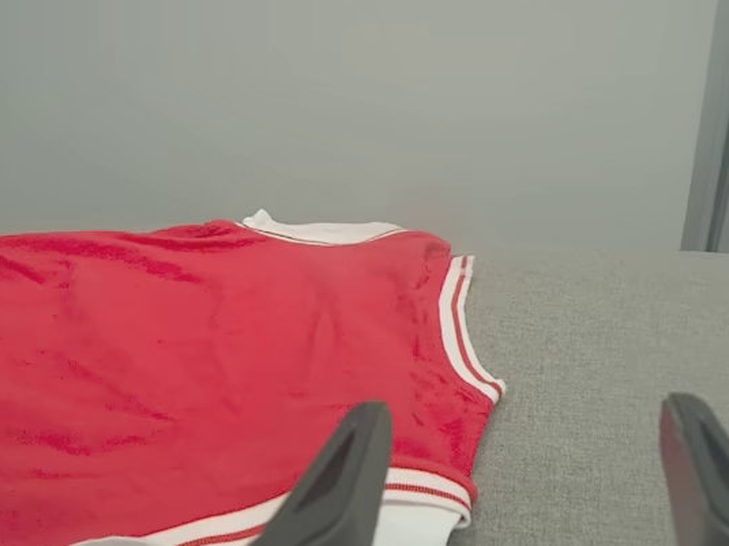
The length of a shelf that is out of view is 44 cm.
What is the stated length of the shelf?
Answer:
The stated length of the shelf is 44 cm.
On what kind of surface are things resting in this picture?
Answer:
A grey, fabric-like surface
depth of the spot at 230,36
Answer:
~83.0 centimetres
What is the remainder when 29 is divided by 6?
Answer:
The remainder is 5.
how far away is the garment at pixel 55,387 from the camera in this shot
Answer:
~34.3 centimetres
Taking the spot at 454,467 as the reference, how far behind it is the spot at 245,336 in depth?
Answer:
~10.9 centimetres
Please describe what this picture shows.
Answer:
A red garment with white and red striped trim lies flat in front of a plain grey panel, with the two dark jaws of a gripper visible at the bottom of the view.
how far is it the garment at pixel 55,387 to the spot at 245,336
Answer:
~8.7 centimetres
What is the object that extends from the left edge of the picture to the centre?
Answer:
It is a red garment with white trim.
